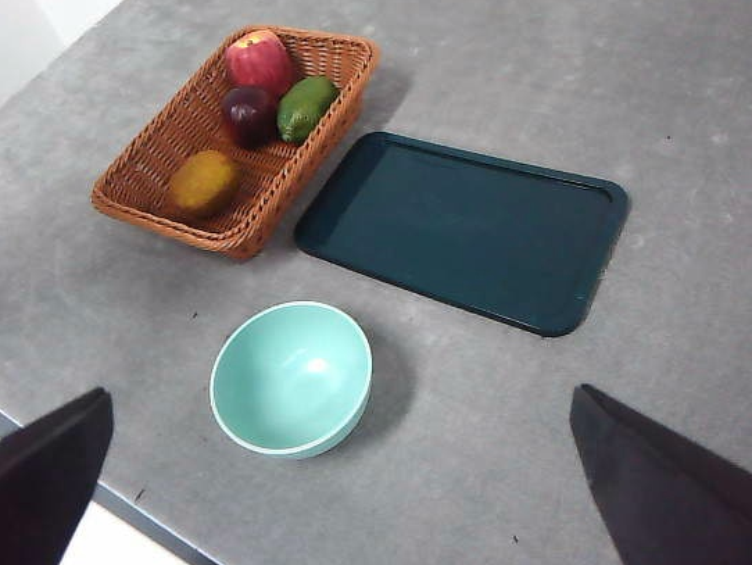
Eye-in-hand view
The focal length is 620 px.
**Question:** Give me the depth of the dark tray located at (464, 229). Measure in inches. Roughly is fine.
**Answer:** 22 inches.

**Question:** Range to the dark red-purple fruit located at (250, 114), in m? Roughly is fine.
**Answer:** 0.63 metres.

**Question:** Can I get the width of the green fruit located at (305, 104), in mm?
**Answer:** 46 millimetres.

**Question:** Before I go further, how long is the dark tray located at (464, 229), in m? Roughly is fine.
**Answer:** 0.27 metres.

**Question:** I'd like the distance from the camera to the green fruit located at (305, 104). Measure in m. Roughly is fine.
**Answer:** 0.62 metres.

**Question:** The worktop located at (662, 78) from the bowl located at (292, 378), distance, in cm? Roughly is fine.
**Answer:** 46 centimetres.

